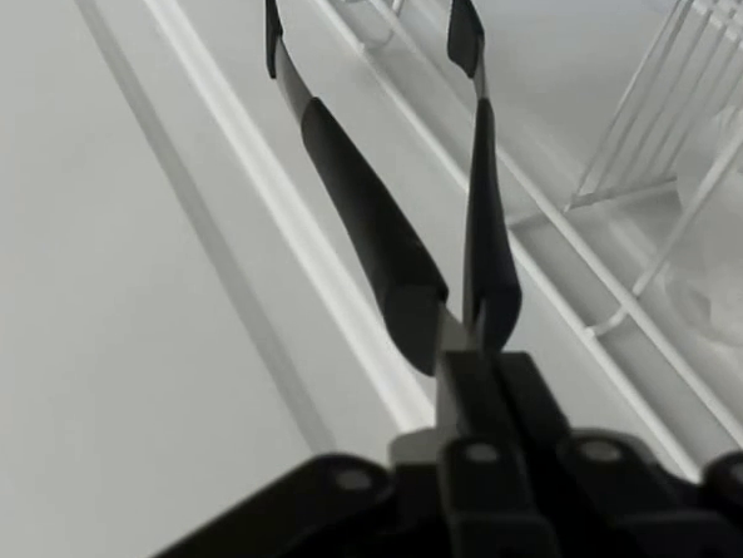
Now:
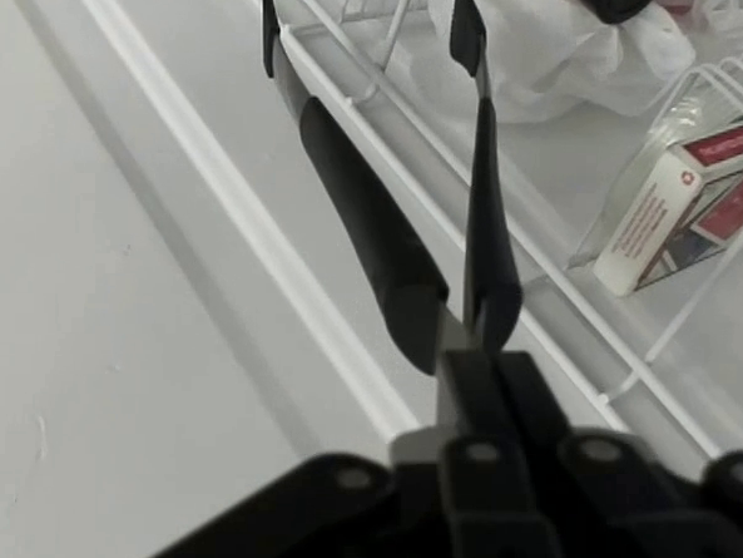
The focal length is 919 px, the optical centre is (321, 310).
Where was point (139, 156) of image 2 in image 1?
[328, 417]
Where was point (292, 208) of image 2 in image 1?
hidden
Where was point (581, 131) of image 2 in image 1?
out of view
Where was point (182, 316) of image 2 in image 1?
out of view
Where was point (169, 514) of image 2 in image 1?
out of view
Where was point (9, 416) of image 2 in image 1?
out of view
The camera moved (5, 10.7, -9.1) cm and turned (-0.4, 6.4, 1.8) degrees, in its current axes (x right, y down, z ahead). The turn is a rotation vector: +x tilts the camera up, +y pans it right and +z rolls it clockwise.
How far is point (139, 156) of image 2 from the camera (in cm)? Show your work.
In image 1: (328, 417)
Lens distortion: small
With the camera's turn undone = (328, 417) rotated by (0.4, -6.4, -1.8) degrees = (228, 412)
Shift in y = 412 - 156 = 256 px
Pixels from centre = 412 - 310 = 102 px
Depth = (focal length * move down - pixels from centre * move ahead) / shift = (919 * 10.7 - 102 * (-9.1)) / 256 = (9833.3 - (-928.2)) / 256 = 10761.5 / 256 = 42.0 cm
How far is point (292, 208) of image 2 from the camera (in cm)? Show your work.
In image 1: hidden, so can't triangulate
Estimated depth ≈ 41.4 cm
